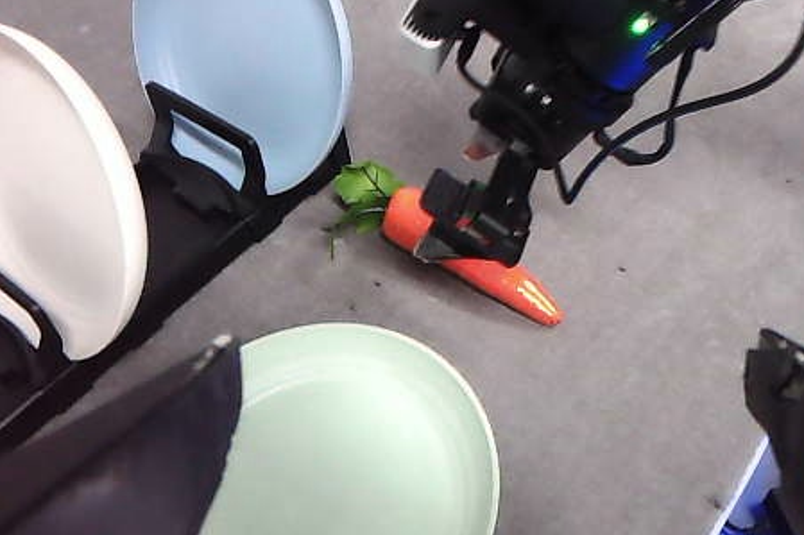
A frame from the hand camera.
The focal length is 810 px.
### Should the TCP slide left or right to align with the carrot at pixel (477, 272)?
left

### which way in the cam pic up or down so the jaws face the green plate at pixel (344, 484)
down

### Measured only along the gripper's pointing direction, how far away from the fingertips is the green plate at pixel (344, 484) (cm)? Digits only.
25.4

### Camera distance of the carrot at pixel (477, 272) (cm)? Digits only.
52.9

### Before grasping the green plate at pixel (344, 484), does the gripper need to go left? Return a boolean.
true

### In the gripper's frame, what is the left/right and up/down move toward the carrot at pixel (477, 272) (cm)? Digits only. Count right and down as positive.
(-1.4, 16.1)

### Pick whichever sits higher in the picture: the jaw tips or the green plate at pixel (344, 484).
the jaw tips

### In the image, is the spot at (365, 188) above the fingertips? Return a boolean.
true

